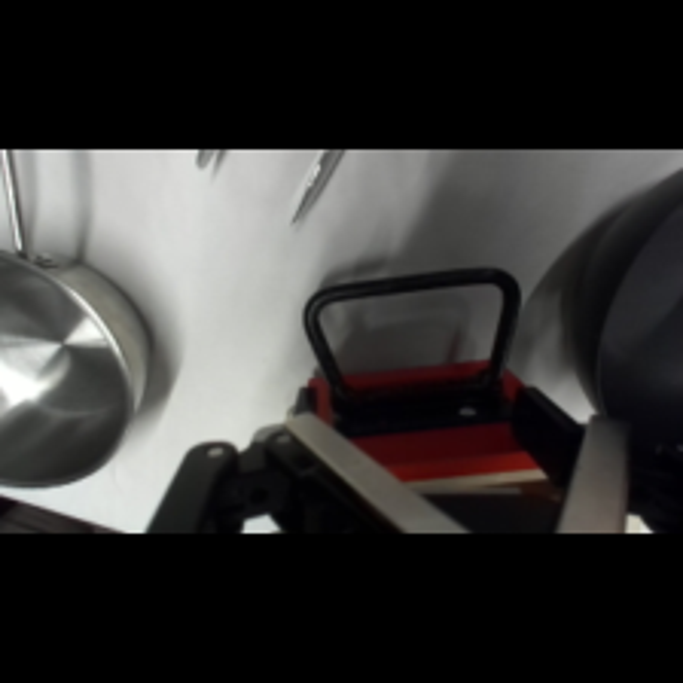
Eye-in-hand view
depth from camera for the spot at pixel (373, 184)
In cm, please. Round it. Write numbers in words.
Answer:
twenty centimetres
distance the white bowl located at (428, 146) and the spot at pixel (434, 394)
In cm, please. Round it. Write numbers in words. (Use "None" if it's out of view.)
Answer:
None
Give the pixel coordinates of the white table. (Use "None" if it's out of view.)
Answer:
(230, 291)
What's the distance from my viewpoint to the spot at pixel (278, 404)? In cm, please. Round it. Write numbers in words.
Answer:
twenty-four centimetres
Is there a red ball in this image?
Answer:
no
